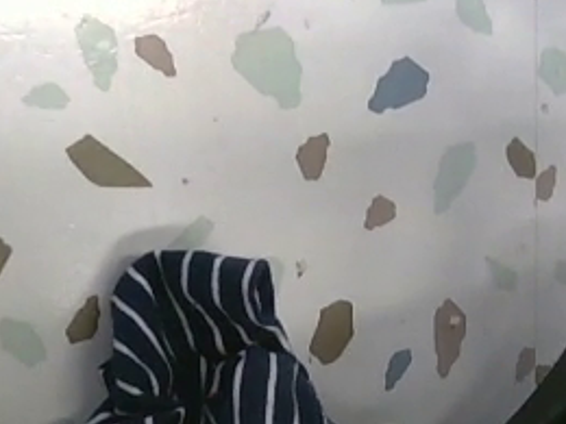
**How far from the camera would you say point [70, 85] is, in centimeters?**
roughly 16.4 cm

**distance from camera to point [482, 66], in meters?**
roughly 0.226 m

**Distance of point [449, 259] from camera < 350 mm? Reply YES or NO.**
YES

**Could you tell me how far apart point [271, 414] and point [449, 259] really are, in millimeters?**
roughly 88 mm

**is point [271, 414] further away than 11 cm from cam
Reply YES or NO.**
YES

